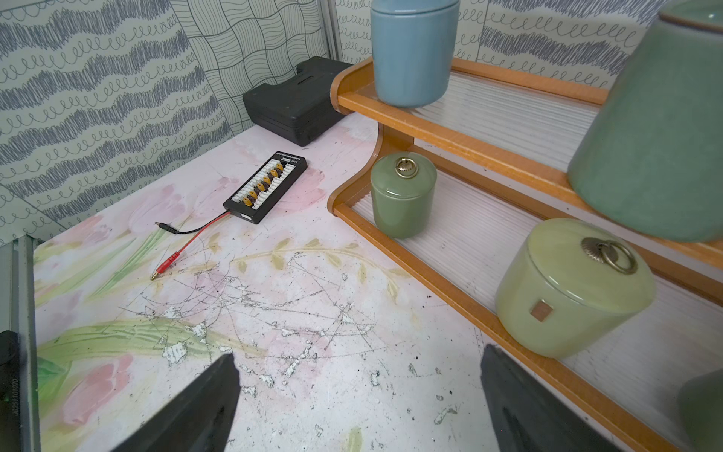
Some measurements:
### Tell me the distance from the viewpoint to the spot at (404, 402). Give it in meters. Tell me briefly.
Roughly 0.234 m from the viewpoint.

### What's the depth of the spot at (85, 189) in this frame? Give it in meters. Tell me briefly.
0.466 m.

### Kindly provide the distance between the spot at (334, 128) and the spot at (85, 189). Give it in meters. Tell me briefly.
~0.478 m

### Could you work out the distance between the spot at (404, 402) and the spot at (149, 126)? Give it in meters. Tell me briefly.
0.610 m

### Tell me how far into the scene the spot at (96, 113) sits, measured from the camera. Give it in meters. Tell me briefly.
That's 0.430 m.

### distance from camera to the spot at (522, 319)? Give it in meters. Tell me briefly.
Somewhere near 0.214 m.

